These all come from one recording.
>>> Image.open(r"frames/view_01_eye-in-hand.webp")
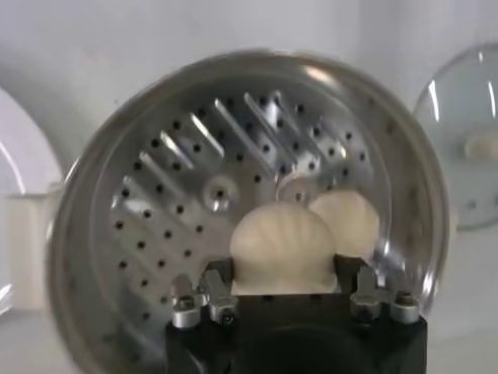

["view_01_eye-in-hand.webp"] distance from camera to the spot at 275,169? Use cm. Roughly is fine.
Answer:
30 cm
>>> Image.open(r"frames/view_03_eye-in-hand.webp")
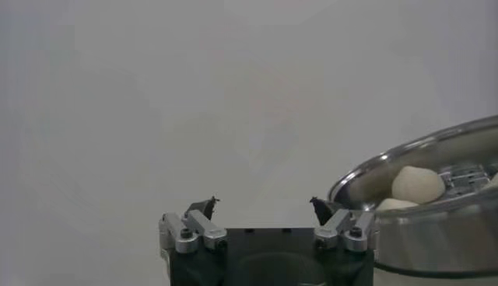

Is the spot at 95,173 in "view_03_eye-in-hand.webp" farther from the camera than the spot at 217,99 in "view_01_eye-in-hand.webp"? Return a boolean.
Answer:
true
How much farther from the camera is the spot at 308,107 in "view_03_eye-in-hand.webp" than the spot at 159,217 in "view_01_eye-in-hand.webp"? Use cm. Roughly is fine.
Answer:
34 cm
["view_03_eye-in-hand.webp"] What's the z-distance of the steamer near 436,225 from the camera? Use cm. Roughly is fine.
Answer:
25 cm
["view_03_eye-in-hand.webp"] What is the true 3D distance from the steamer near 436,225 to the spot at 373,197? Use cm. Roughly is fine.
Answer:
20 cm
